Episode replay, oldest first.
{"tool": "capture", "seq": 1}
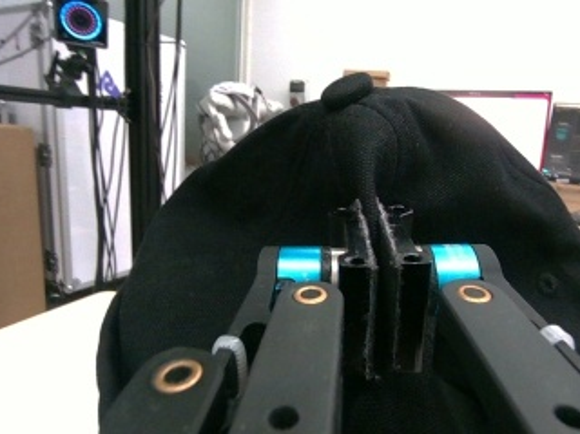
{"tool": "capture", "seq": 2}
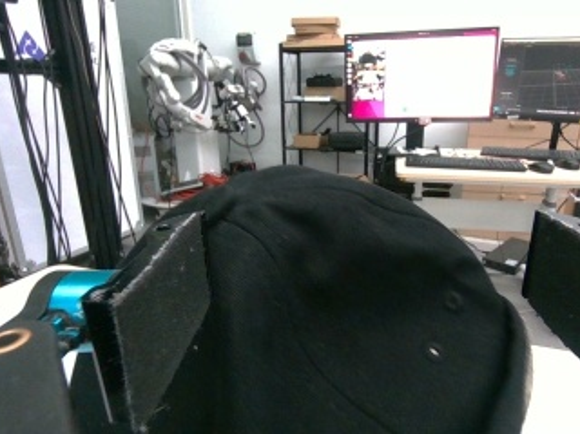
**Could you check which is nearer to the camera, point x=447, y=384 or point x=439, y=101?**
point x=447, y=384

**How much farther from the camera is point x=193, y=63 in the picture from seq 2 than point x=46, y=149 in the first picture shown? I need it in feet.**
3.2

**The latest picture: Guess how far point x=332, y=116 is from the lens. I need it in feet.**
10.6

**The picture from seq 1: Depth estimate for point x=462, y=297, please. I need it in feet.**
0.2

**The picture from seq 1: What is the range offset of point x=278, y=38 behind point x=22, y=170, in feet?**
5.1

